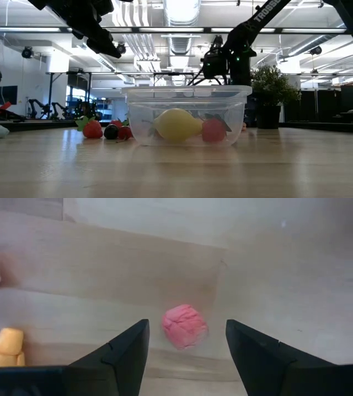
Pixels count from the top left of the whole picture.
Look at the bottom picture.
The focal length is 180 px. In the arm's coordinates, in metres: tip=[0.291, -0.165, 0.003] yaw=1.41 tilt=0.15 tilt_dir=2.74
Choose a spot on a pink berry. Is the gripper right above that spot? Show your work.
Pink berry: at (185, 326)
Going straight down, the gripper lands at: (193, 327)
Error right in the image ≈ -0.006 m
Error up in the image ≈ 0.005 m
Image right, in the arm's axes = (cos(yaw), sin(yaw)) = (cos(1.41), sin(1.41)) = (0.160, 0.987)
Image up, in the arm's axes = (-sin(yaw), cos(yaw)) = (-0.987, 0.160)
Move = error right * image right + error up * image up = -0.006 * (0.160, 0.987) + 0.005 * (-0.987, 0.160) = (-0.006, -0.005) m
Goal = tip + move = (0.291, -0.165) + (-0.006, -0.005) = (0.285, -0.170) m
Distance to move = sqrt((-0.006)^2 + (-0.005)^2) = 0.008 m
Lined up (within 0.02 m)? 0.008 < 0.02, so yes
